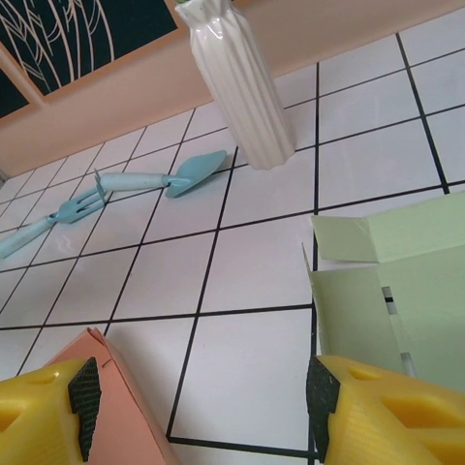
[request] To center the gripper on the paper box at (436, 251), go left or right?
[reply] right
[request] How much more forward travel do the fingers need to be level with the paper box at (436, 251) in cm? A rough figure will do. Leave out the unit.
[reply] 15
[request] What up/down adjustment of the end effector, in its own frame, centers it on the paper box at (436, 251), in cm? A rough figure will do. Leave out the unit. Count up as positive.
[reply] -5
